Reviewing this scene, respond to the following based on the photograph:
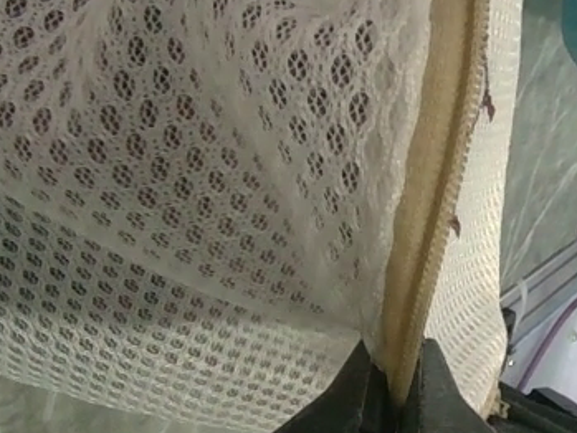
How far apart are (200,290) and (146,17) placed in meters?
0.046

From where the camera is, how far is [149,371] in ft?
0.477

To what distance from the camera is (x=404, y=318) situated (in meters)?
0.113

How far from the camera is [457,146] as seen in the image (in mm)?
102

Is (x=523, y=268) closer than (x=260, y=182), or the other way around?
(x=260, y=182)

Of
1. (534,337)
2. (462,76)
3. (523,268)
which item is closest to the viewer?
(462,76)

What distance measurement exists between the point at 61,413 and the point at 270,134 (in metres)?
0.208

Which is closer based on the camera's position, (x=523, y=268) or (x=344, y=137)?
(x=344, y=137)

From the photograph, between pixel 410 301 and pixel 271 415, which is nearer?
pixel 410 301

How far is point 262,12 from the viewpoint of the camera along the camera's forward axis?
0.112 m

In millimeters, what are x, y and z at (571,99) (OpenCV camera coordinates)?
(215, -90, 521)

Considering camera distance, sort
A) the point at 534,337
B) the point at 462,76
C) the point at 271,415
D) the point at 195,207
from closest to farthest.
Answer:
1. the point at 462,76
2. the point at 195,207
3. the point at 271,415
4. the point at 534,337

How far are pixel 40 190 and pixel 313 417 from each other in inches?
2.29

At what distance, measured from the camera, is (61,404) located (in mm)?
284

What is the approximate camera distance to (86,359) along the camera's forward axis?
0.480 ft

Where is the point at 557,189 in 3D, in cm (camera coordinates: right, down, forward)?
(22.3, -2.4, 56.4)

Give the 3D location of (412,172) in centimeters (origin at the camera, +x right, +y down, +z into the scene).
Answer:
(1.9, -0.7, 10.8)

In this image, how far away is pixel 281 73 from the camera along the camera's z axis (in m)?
0.112

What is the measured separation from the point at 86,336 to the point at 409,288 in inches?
2.54

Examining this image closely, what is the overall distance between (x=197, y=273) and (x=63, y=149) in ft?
0.095

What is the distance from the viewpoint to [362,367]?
118 millimetres

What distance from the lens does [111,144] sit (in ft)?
0.399
